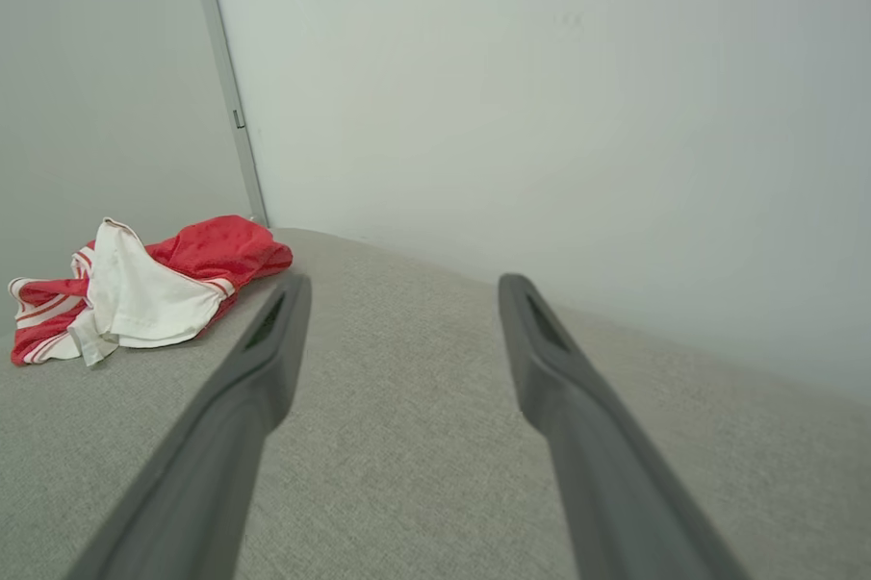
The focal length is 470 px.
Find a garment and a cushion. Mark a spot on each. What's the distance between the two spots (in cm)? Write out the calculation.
Garment: at (144, 295), depth ≈ 43.7 cm
Cushion: at (405, 521), depth ≈ 25.7 cm
Offset in the image plane ≈ 26.5 cm
Depth offset = 43.7 - 25.7 = 18.0 cm
Distance = √(offset in the image plane² + depth offset²) = √(26.5² + 18.0²) = 32.0 cm
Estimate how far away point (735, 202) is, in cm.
47.1
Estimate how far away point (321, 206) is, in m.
0.92
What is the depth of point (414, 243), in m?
0.79
